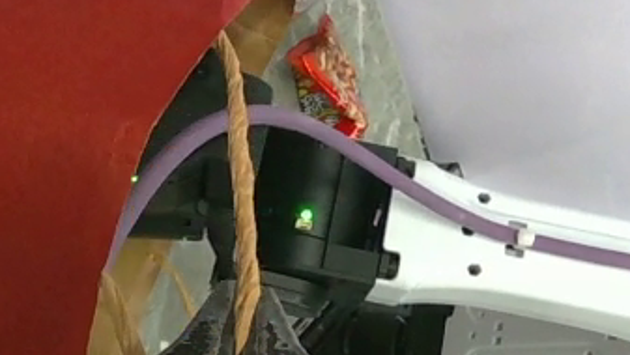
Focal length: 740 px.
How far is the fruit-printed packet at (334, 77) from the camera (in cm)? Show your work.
True size ≈ 5.3 cm
Edges: (298, 86), (355, 73)
Apparent size = sqrt((355 - 298)^2 + (86 - 73)^2) = 58 px
Depth = focal length * true size / apparent size = 740 * 5.3 / 58 = 67.6 cm
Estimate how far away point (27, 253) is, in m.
0.171
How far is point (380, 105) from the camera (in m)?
0.782
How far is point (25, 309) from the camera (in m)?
0.170
